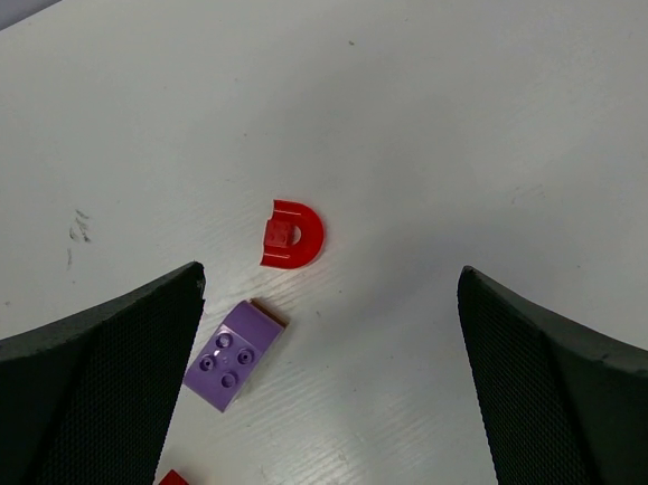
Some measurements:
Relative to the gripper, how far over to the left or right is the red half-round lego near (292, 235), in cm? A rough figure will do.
3 cm to the left.
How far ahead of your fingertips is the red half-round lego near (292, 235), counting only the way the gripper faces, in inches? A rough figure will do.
Approx. 4 in.
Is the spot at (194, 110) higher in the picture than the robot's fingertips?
Yes.
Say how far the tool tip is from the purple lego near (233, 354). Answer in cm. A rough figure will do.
Approx. 14 cm.
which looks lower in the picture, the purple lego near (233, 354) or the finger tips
The purple lego near (233, 354).
